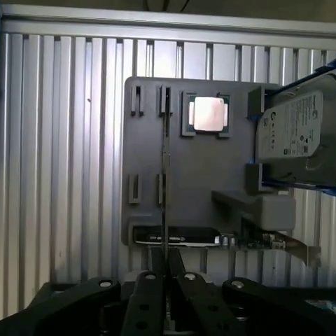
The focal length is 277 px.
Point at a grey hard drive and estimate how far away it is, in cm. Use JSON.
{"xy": [304, 134], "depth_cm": 26.3}
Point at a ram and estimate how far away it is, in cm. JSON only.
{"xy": [164, 161], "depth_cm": 35.3}
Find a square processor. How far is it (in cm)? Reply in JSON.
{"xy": [206, 114], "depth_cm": 34.4}
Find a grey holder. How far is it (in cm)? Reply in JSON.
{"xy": [150, 140], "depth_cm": 35.4}
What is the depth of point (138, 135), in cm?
35.3
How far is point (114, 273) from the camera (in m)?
0.365
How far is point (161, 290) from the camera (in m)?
0.097
